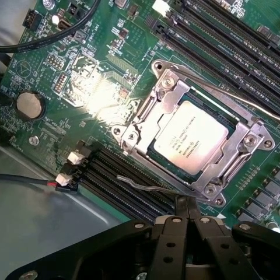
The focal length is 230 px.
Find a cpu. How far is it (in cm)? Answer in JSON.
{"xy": [190, 137], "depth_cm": 15.8}
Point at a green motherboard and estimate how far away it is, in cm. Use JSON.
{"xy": [98, 64], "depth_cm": 16.3}
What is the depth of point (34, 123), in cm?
17.8
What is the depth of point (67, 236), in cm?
18.2
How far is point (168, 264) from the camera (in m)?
0.075
